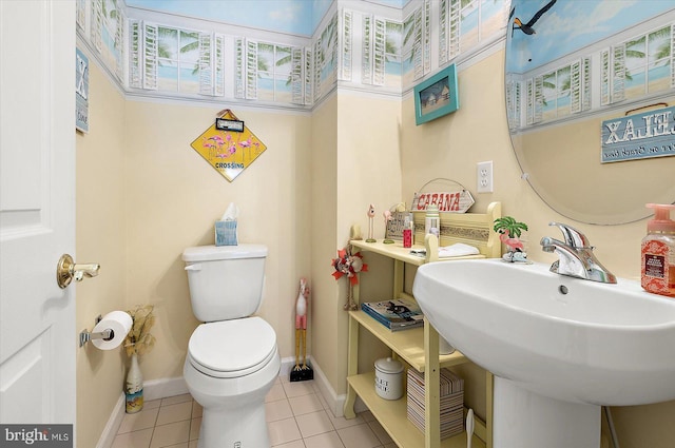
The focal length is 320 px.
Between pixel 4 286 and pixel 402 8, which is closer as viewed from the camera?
pixel 4 286

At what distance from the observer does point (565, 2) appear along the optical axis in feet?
3.16

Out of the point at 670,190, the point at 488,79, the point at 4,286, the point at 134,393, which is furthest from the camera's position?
the point at 134,393

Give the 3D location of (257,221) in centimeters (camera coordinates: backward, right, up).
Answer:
(-202, -50, 1)

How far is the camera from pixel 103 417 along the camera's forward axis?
55.5 inches

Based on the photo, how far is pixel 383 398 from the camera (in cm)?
152

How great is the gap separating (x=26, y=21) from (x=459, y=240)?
1.35 meters

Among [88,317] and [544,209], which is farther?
[88,317]

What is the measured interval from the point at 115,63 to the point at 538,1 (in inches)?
72.6

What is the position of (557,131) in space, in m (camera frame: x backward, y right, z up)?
(-1.00, 0.69, 0.29)

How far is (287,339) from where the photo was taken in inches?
82.7

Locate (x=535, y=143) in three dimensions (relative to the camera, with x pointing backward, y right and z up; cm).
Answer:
(-107, 66, 27)

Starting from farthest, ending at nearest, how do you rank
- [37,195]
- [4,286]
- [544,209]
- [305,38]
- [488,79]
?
1. [305,38]
2. [488,79]
3. [544,209]
4. [37,195]
5. [4,286]

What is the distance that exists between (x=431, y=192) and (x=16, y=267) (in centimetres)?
144

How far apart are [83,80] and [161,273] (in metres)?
1.06

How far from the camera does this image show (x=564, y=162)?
38.5 inches

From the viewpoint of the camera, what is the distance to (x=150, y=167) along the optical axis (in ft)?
5.98

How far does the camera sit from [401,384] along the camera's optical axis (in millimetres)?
1527

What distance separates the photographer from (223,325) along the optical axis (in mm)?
1591

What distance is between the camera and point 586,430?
0.72 metres

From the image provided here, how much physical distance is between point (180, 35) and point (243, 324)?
5.50 ft

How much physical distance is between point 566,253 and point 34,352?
1149 mm

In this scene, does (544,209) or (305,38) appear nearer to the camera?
(544,209)
